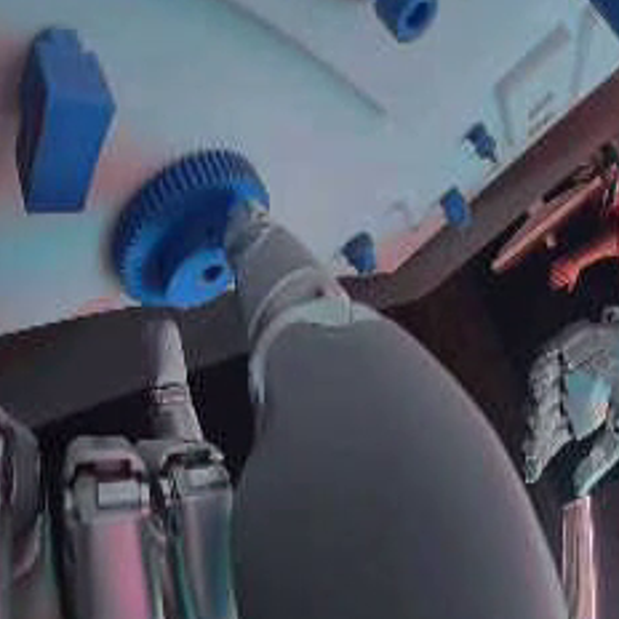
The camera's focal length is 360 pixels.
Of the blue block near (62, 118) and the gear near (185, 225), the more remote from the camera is the gear.
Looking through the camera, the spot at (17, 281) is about 9 cm away.
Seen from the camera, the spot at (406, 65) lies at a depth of 12 cm.
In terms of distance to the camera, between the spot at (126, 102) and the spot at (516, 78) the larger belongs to the spot at (516, 78).
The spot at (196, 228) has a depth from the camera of 11 cm.
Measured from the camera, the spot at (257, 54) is 9 cm away.
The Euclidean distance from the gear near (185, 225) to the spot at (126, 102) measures 4 cm.
